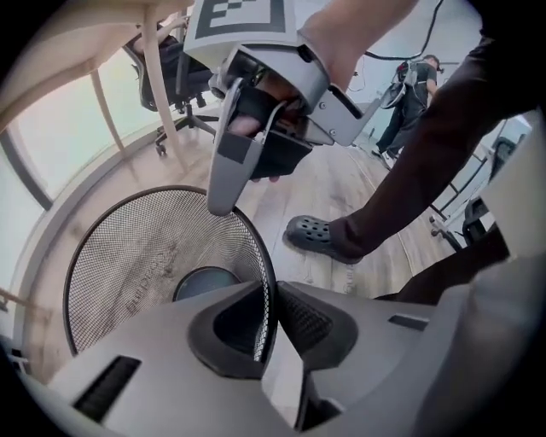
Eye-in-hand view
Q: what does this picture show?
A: a gripper is holding the rim of a dark mesh basket on a wood-look floor, with someone's arm holding another gripper device and their leg close by.
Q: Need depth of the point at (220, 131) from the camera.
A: 2.7 inches.
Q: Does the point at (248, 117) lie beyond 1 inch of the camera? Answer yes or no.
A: Yes.
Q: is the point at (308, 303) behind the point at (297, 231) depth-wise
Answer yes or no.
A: No.
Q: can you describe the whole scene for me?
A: it's a fisheye view of a room with a pale wood-look floor, where a gripper has hold of the edge of a dark mesh bin. someone wearing a grey clog and dark trousers is close by, with a second gripper device on their hand. there's a wheeled office chair behind a table leg, and another person in dark clothes stands in the background.
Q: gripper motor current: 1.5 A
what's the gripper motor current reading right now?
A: the gripper motor current is 1.5 A.
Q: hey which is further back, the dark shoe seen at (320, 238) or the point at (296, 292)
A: The dark shoe seen at (320, 238).
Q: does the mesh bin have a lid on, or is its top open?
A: its top is open, with no lid on it.
